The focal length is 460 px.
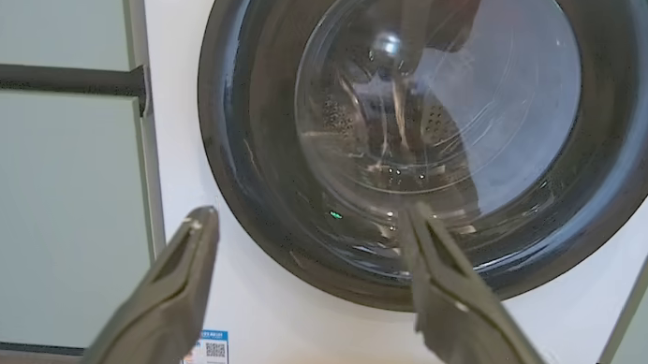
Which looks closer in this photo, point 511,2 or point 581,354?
point 511,2

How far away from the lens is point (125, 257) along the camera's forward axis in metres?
0.60

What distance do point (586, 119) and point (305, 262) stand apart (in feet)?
1.14

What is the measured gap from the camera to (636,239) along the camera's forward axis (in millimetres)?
575

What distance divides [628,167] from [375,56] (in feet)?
0.97

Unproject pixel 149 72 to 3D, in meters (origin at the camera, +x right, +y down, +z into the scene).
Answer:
(-0.184, -0.116, 0.480)

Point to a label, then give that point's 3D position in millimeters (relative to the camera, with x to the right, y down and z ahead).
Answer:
(208, 356), at (-166, 251, 672)

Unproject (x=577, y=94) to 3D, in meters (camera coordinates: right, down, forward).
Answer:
(0.268, -0.093, 0.482)

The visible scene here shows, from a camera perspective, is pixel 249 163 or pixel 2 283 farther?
pixel 2 283

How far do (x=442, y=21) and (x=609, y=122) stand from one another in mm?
205

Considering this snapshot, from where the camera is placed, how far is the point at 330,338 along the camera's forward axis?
64.8cm

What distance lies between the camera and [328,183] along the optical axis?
542 millimetres

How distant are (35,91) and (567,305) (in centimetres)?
70.7

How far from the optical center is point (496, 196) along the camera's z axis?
54.2cm

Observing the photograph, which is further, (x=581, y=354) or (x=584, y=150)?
(x=581, y=354)

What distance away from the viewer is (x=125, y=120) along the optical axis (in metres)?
0.51

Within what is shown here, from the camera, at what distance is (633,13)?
1.401ft

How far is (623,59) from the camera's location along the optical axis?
450 millimetres
